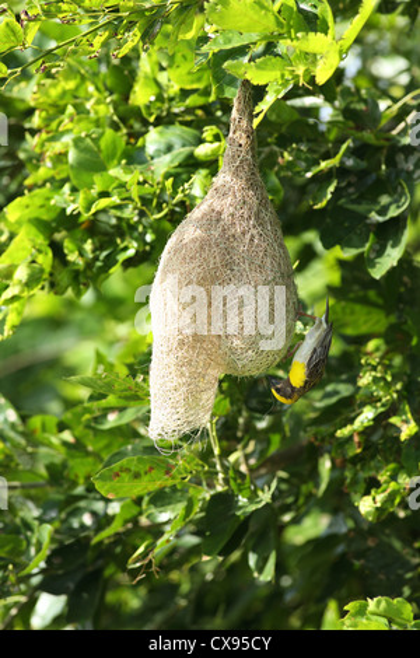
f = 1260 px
> Is the bird more than 0.6 m from where the picture was taken?
yes
> The spot at pixel 395,286 vs the spot at pixel 182,13: is the first one farther from the camera?
yes
> Could you figure out which of the spot at pixel 301,493 and the green leaf at pixel 144,475 is farther away?
the spot at pixel 301,493
> From where this photo was taken, how far away is the spot at pixel 220,524?
approximately 1.64 m
> Work out how far the spot at pixel 301,493 is from the bird at pixel 305,361.
approximately 0.48 m
> What's the spatial distance between the spot at pixel 182,13 and the green leaf at pixel 144,475?
approximately 0.57 m
